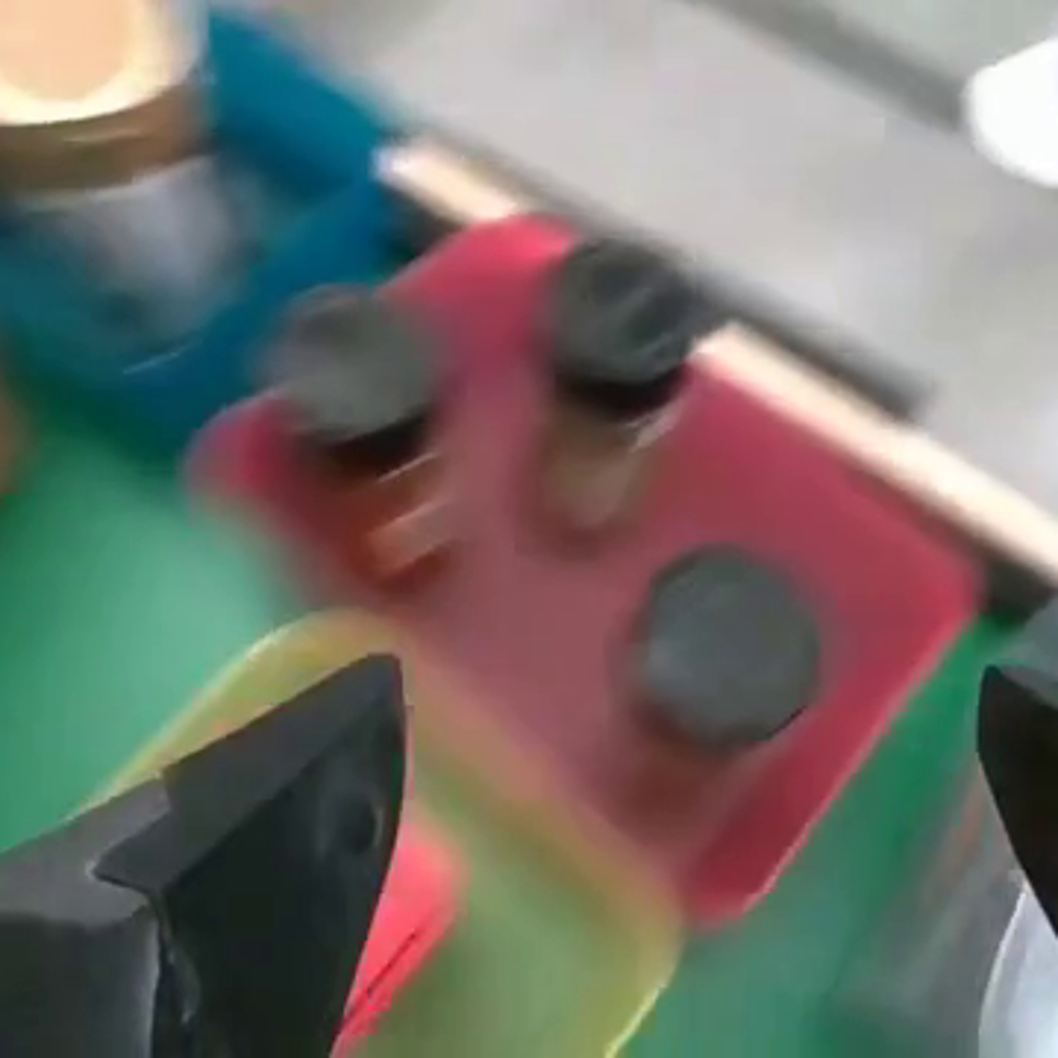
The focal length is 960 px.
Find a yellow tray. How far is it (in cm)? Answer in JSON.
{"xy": [539, 983], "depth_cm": 26.9}
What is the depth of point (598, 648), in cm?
30.9
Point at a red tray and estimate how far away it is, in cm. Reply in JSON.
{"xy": [521, 615], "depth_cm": 31.1}
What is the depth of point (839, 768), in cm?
25.5
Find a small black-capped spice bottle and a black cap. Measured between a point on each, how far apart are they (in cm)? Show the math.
Small black-capped spice bottle: pixel (357, 357), depth: about 22.3 cm
Black cap: pixel (724, 621), depth: about 21.4 cm
Offset across the image: about 10.5 cm
Depth offset = 22.3 - 21.4 = 0.9 cm
Total distance = sqrt(offset across the image^2 + depth offset^2) = sqrt(10.5^2 + 0.9^2) = 10.5 cm
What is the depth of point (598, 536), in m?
0.324
